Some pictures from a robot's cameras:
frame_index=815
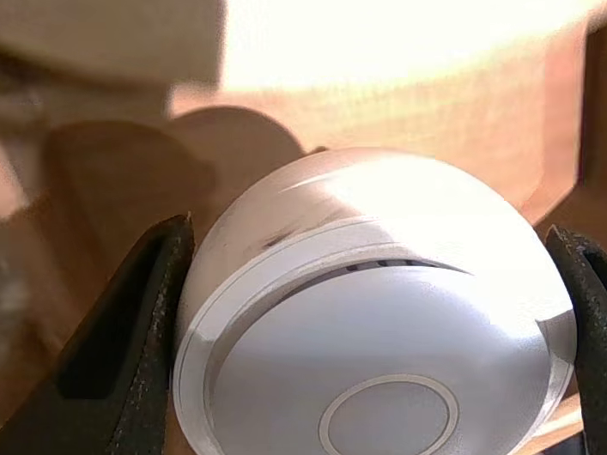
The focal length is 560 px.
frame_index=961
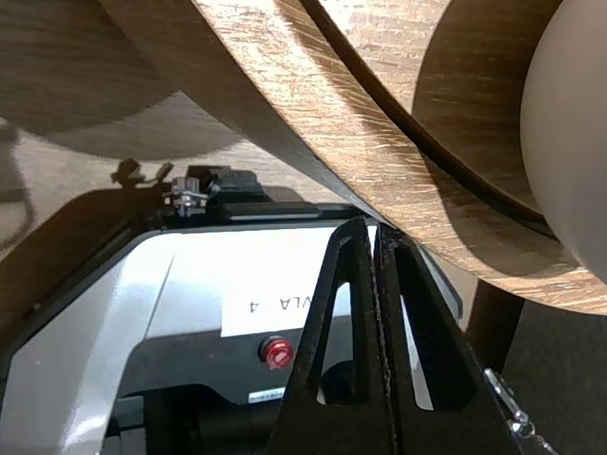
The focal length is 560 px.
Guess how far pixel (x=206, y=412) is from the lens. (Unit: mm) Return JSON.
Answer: {"value_mm": 573}
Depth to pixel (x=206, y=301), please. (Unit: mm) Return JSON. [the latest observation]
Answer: {"value_mm": 498}
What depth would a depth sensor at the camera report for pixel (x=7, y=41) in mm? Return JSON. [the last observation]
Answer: {"value_mm": 610}
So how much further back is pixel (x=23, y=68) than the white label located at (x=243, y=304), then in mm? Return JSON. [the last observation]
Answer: {"value_mm": 107}
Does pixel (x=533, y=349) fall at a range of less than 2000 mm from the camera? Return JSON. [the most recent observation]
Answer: {"value": true}
